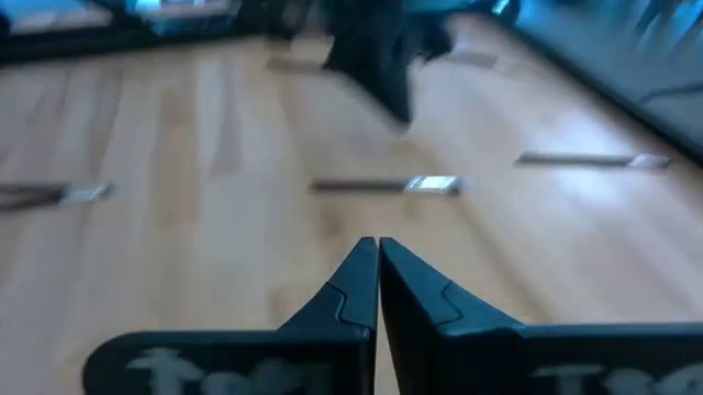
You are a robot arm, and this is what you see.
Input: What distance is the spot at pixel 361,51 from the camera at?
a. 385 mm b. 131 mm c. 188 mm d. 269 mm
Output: d
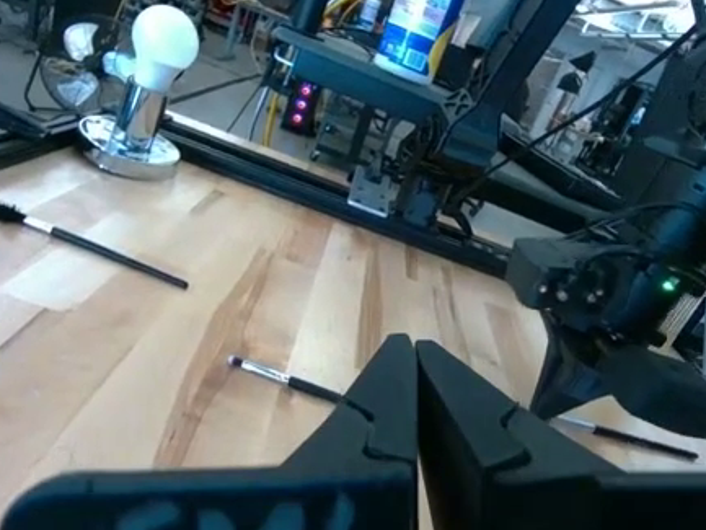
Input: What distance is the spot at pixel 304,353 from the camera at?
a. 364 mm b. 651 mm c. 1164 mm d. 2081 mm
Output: a
